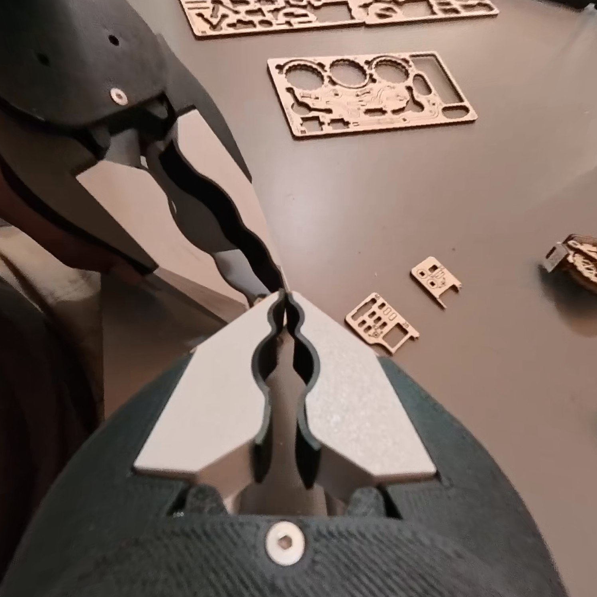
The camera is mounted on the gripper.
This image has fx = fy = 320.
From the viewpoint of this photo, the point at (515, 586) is 5 cm away.
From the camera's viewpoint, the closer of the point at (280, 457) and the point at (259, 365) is the point at (259, 365).
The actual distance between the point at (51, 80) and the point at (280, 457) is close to 17 cm.
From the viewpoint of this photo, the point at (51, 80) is 11 cm away.
